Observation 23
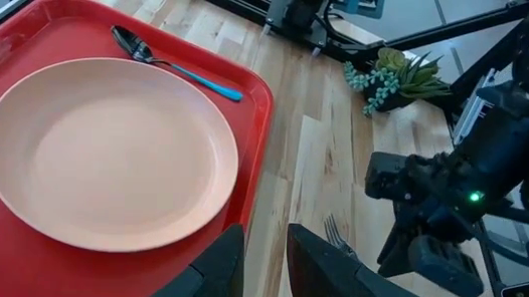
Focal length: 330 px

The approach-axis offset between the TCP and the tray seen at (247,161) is 31.8 cm.
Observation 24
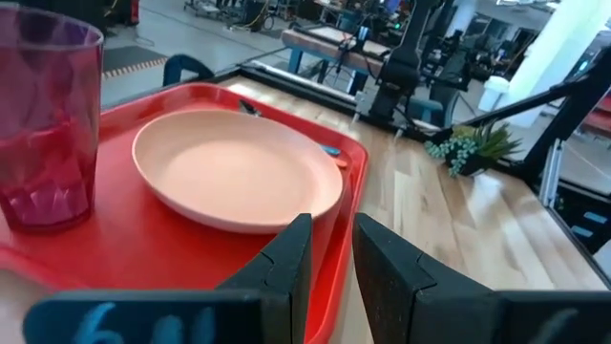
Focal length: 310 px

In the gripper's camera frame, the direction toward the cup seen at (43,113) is up.
